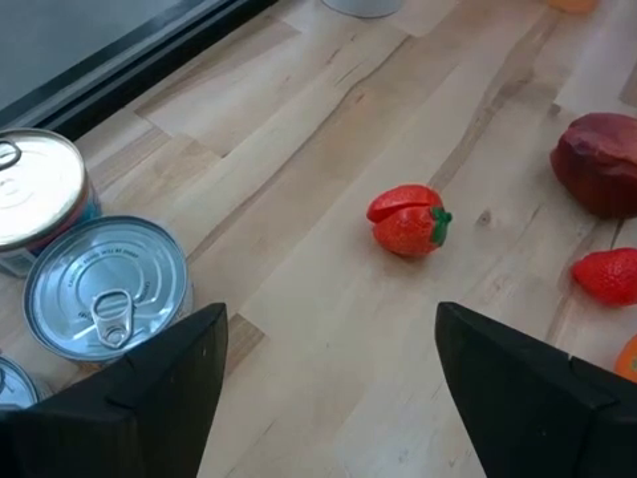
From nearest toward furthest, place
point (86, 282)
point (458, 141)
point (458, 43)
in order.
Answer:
point (86, 282), point (458, 141), point (458, 43)

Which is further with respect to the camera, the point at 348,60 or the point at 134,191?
the point at 348,60

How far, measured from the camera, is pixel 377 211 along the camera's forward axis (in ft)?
0.899

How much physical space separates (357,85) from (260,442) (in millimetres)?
290

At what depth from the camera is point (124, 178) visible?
0.985 ft

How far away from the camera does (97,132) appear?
31.9 centimetres

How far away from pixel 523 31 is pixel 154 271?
1.393 feet

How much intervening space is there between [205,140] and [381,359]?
0.205 meters

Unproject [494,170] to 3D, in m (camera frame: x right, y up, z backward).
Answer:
(0.135, 0.053, -0.339)

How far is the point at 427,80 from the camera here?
0.387 metres

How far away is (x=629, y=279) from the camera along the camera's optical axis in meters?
0.266

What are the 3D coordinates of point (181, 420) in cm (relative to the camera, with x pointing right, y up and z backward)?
(-2.4, -3.2, -7.3)

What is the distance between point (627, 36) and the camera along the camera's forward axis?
0.450m

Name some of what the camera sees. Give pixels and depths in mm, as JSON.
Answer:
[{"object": "dark red fruit", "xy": [621, 158], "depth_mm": 287}, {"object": "small red fruit", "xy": [410, 222], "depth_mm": 262}, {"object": "cans", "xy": [106, 287], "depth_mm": 225}]

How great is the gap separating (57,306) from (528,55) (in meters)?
0.447

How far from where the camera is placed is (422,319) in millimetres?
269

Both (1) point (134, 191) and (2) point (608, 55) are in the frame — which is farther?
(2) point (608, 55)

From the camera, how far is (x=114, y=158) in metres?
0.308
